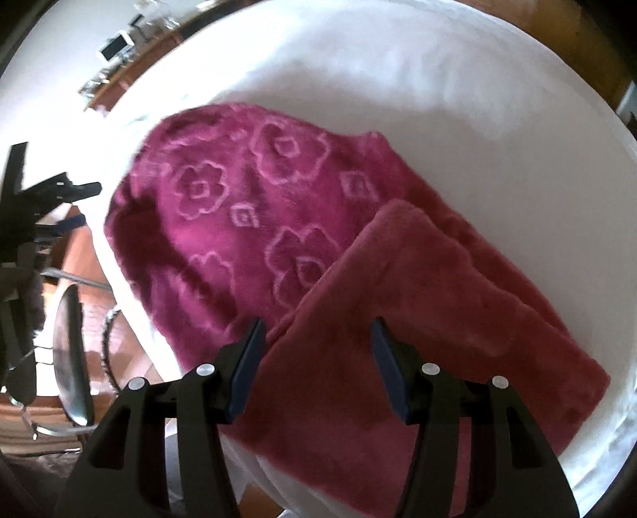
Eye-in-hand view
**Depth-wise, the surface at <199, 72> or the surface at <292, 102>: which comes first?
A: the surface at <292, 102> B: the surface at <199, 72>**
A

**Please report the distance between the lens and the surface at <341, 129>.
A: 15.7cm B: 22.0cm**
B

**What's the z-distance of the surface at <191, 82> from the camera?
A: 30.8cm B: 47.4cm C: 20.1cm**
A

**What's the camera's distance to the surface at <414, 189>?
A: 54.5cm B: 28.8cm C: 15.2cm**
C

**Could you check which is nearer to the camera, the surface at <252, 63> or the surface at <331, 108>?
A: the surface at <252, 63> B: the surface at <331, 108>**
B

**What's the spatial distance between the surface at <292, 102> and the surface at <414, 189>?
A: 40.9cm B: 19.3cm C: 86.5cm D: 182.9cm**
B

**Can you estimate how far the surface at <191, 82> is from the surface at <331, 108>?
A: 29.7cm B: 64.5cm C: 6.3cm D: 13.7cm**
A

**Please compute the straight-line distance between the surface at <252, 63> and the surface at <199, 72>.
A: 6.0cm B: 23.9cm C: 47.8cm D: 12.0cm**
D

